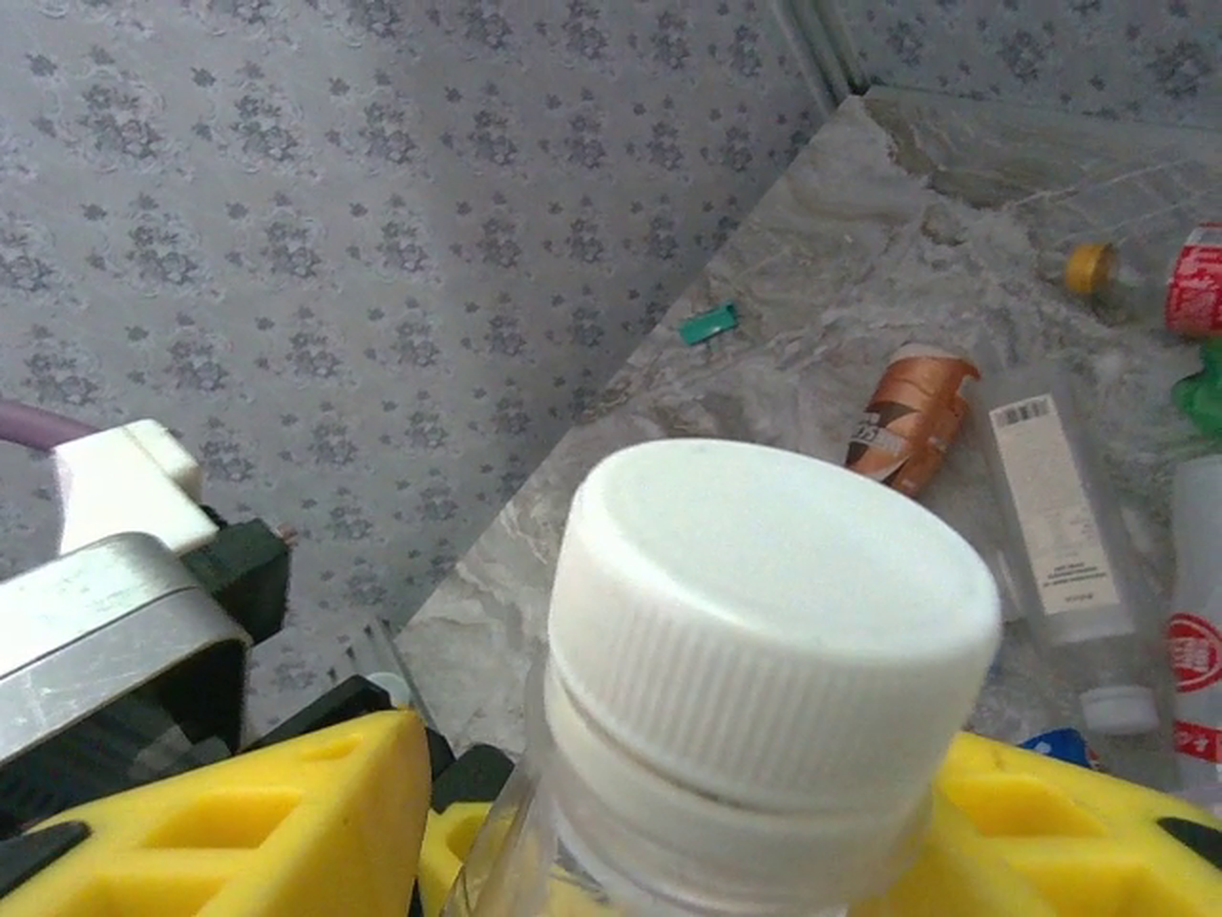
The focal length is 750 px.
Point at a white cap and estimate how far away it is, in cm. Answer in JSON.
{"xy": [764, 595], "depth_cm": 5.4}
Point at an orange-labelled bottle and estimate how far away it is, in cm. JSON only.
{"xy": [915, 409], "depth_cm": 46.9}
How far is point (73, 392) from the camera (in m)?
0.537
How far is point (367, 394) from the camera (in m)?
0.659
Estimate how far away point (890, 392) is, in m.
0.480
